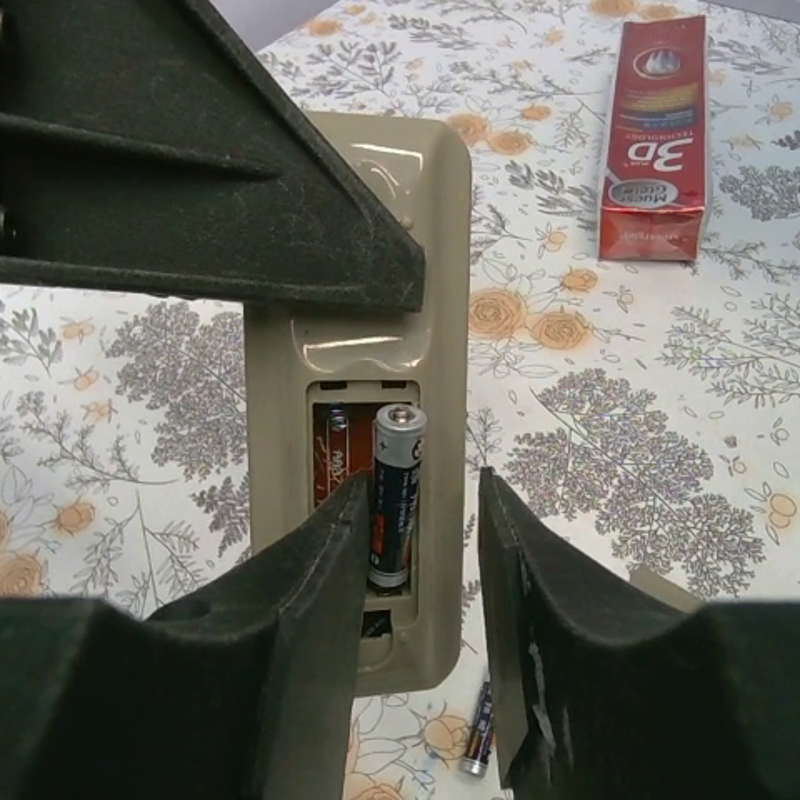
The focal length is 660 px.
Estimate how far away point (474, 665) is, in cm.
27.0
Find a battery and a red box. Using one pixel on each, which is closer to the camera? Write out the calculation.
Battery: pixel (399, 424), depth ~ 13.3 cm
Red box: pixel (654, 195), depth ~ 35.9 cm
Comparison: 13.3 < 35.9
Answer: battery
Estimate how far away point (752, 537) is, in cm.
28.3
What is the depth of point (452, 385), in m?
0.143
